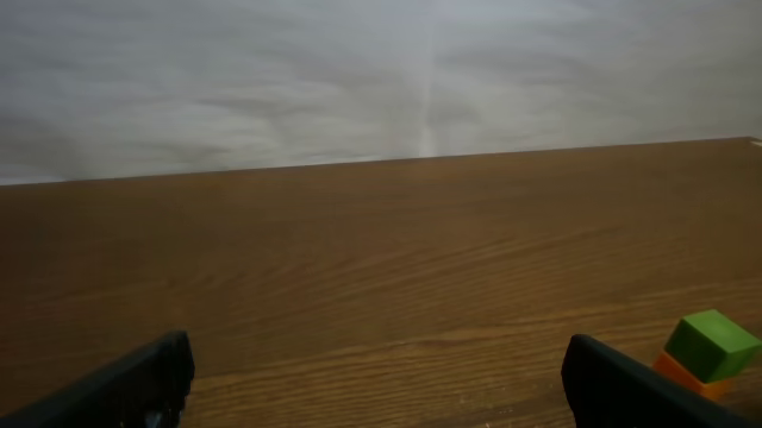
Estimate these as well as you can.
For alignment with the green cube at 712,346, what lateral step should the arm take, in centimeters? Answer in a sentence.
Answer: In the left-right direction, the green cube at 712,346 is displaced from the claw by 18.0cm to the right.
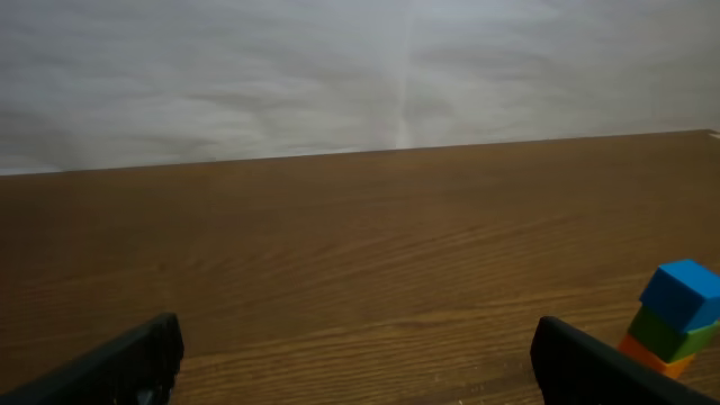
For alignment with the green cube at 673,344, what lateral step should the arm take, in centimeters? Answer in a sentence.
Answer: In the left-right direction, the green cube at 673,344 is displaced from the claw by 18.2cm to the right.
